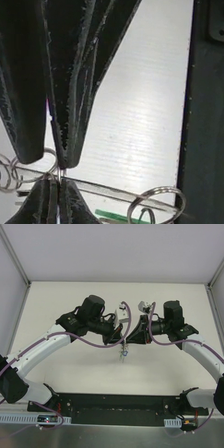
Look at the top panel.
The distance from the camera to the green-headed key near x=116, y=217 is 14.8 in.
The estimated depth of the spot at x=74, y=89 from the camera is 4.9 in.
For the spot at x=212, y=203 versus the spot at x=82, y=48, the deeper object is the spot at x=212, y=203.
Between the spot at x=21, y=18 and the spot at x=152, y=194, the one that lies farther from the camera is the spot at x=152, y=194.
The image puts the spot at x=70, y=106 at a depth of 5.0 in.
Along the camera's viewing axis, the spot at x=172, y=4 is 17.3 in out.
